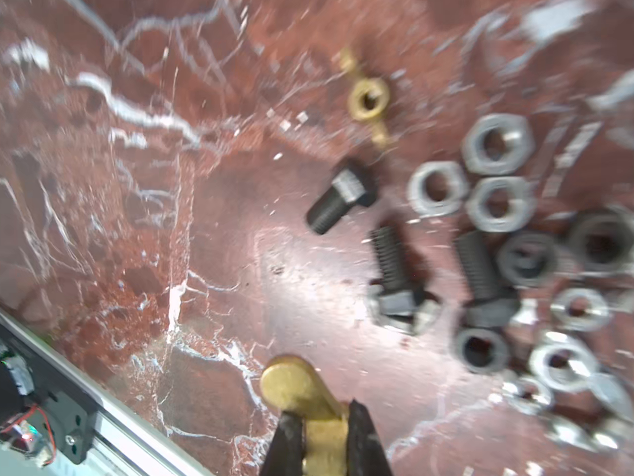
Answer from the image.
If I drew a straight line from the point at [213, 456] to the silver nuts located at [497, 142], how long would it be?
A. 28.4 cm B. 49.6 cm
A
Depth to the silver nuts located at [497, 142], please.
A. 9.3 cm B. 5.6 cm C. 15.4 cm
C
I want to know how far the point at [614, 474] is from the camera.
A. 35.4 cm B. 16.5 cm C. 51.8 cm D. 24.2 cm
B
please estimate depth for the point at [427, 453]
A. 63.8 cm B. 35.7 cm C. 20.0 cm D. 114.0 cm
C
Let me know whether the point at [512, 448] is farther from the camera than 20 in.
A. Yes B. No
B
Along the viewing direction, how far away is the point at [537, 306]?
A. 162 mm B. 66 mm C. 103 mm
A
